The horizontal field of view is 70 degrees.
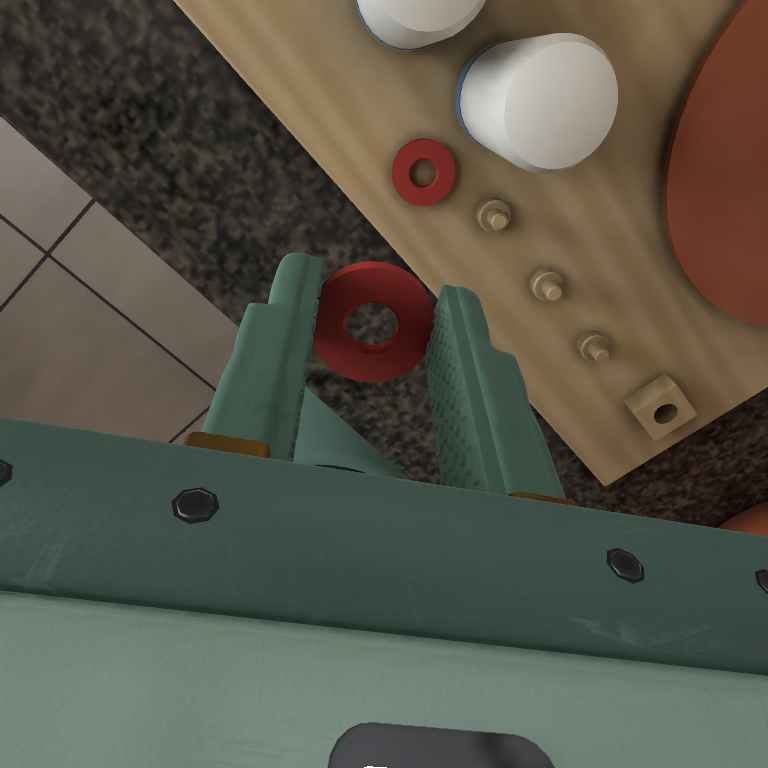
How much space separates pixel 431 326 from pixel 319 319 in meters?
0.030

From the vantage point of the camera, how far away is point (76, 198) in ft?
3.372

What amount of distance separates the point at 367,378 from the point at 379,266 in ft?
0.107

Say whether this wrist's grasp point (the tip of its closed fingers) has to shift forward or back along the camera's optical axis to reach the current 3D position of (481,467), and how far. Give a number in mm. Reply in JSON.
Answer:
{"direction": "back", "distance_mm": 57}

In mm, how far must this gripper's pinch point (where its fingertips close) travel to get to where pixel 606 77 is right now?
128

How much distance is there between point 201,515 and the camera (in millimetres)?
58

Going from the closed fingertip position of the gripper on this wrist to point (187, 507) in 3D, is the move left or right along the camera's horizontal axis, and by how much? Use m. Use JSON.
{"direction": "left", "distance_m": 0.018}

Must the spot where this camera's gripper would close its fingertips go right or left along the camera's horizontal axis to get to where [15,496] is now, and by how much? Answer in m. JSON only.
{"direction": "left", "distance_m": 0.034}

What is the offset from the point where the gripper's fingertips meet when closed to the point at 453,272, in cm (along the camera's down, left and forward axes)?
(-4.4, -4.4, 17.8)

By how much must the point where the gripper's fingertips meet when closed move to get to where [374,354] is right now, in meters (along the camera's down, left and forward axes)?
(0.014, 0.001, 0.002)

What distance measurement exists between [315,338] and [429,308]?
1.26 inches

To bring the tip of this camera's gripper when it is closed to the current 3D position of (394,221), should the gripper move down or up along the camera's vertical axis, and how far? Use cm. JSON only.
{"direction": "up", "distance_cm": 7.0}

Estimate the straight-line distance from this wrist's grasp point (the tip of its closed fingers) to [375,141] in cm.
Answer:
17.6

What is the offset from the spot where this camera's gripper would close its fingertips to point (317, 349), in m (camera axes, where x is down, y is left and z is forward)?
(0.013, 0.016, 0.001)

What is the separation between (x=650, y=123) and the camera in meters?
0.293

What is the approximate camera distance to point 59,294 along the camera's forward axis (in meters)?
1.117

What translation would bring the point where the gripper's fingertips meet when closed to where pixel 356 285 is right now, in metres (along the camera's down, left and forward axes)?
(-0.003, 0.005, -0.008)

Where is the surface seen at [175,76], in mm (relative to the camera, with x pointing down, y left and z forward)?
(-158, 107, 283)

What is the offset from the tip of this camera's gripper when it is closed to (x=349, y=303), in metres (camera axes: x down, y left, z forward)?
(0.001, 0.007, -0.006)

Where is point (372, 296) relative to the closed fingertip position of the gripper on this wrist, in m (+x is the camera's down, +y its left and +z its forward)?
(-0.001, 0.001, -0.007)
